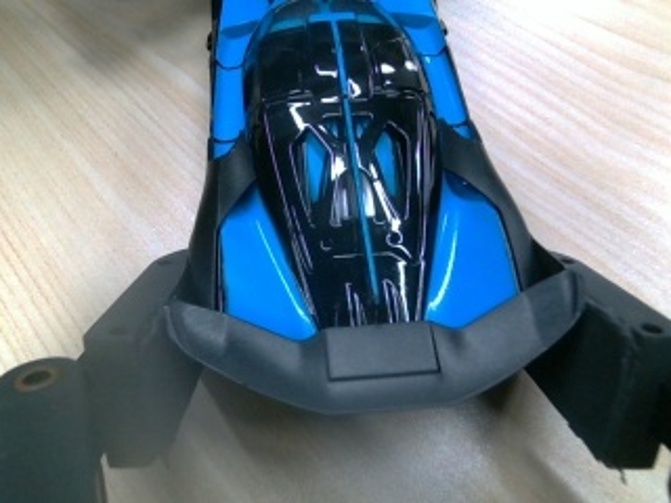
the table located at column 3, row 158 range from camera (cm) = 13.1
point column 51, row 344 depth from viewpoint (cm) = 10.3
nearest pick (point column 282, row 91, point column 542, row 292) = point column 542, row 292
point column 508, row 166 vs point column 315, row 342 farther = point column 508, row 166
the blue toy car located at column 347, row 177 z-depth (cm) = 7.8
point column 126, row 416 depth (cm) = 6.3
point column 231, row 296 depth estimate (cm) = 6.8
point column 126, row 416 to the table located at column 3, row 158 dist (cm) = 11.0
